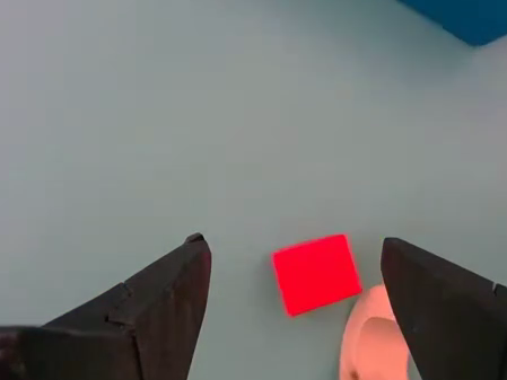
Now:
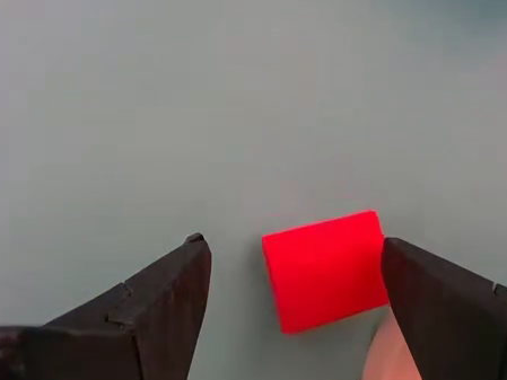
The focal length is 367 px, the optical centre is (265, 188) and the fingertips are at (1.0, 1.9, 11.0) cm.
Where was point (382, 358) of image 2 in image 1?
[351, 331]
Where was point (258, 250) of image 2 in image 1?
[266, 262]
